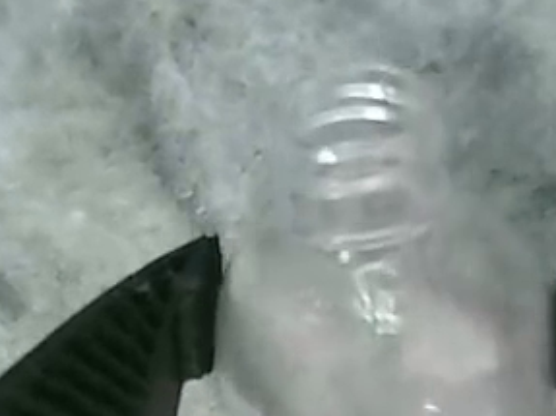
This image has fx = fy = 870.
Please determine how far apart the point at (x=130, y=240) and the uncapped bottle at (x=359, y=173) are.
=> 3.9 cm
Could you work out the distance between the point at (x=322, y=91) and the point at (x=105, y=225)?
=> 4.0 cm
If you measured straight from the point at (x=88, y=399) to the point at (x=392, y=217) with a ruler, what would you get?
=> 4.3 cm
